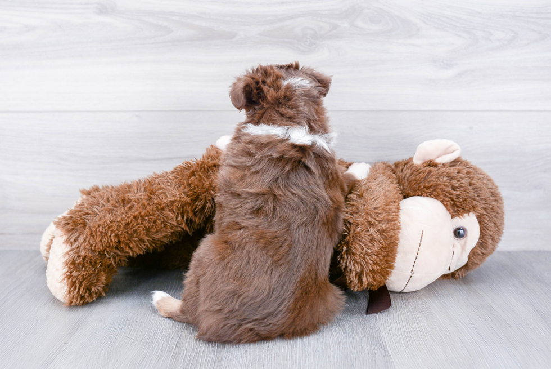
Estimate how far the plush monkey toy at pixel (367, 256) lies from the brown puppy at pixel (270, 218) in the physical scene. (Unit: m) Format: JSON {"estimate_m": 0.117}
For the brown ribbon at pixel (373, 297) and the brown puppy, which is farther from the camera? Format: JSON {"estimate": "brown ribbon"}
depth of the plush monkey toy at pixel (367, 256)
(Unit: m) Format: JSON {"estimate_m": 0.542}
